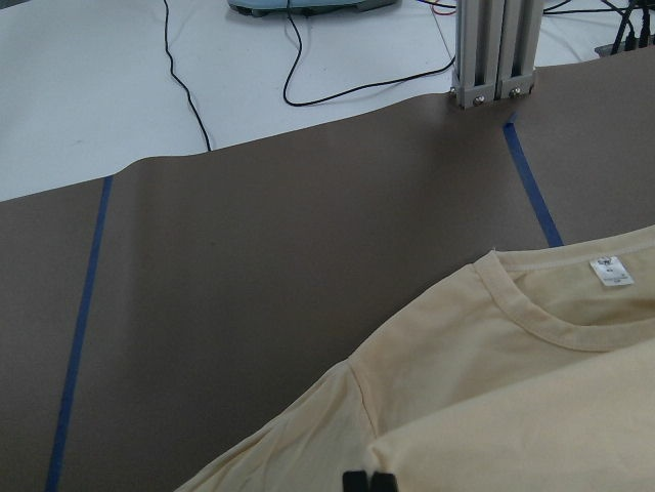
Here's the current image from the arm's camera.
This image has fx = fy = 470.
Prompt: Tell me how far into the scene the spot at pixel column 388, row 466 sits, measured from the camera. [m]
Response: 0.193 metres

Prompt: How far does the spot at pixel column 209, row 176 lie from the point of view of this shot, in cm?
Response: 47.2 centimetres

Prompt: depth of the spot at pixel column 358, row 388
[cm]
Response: 33.0 centimetres

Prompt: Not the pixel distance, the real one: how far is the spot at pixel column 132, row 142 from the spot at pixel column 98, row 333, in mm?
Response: 373 millimetres

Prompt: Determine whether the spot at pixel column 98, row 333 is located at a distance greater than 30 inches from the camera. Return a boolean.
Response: false

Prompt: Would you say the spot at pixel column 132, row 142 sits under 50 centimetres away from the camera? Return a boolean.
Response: false

